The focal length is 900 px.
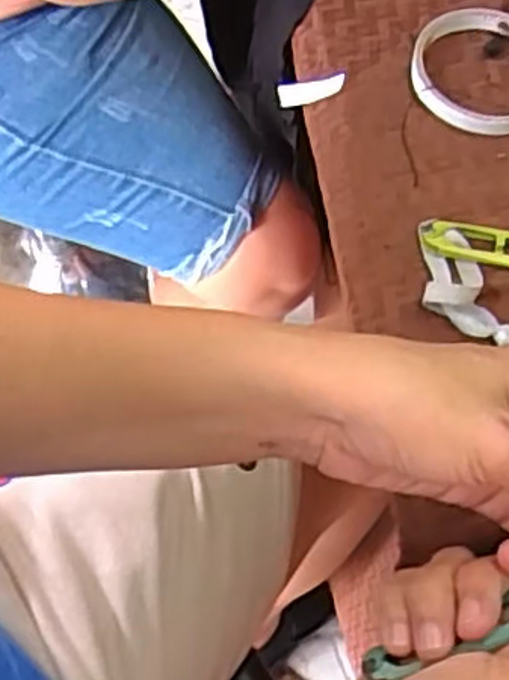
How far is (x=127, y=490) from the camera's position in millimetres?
513

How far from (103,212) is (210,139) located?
0.329 feet

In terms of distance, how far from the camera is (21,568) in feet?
1.64

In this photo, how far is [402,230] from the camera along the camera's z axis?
1.531 feet

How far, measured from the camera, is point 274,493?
55.5 cm

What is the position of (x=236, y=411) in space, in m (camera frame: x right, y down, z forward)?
(-0.005, 0.025, 0.326)

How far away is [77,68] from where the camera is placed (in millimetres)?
685

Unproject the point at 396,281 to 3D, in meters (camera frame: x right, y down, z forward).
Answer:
(0.072, -0.030, 0.454)

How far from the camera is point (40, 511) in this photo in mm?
511

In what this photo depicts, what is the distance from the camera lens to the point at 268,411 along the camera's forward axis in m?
0.32

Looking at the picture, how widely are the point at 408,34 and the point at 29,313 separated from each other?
297 millimetres

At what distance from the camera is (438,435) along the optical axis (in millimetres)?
299

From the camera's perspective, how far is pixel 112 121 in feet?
2.27

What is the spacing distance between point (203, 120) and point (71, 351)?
423mm

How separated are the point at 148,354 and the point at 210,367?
0.076 feet

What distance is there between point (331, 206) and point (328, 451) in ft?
0.66

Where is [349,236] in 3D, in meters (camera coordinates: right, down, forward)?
(0.051, -0.055, 0.474)

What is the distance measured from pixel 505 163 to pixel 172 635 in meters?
0.32
